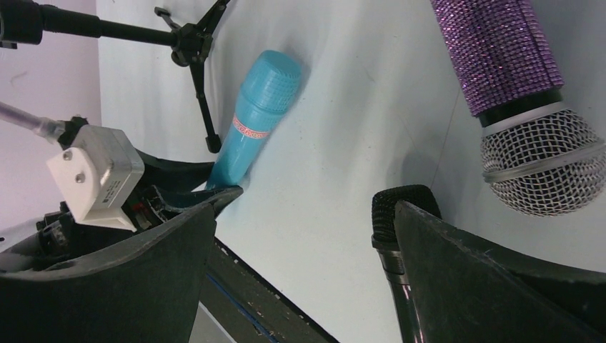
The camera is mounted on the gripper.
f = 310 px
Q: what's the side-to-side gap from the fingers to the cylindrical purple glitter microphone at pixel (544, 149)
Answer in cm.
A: That's 10.6 centimeters to the right.
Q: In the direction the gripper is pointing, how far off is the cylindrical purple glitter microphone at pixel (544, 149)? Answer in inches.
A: 0.5 inches or so.
